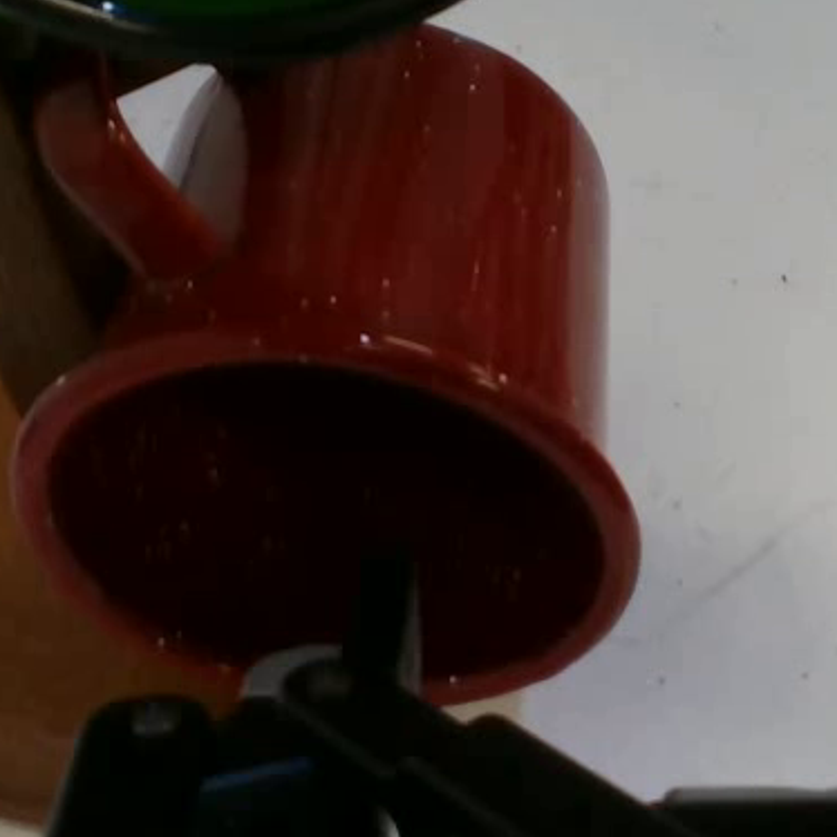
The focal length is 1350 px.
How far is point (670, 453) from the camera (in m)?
0.321
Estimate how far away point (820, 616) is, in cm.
29.5
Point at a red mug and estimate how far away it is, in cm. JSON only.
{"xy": [350, 356], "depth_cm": 18.3}
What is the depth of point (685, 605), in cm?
29.8
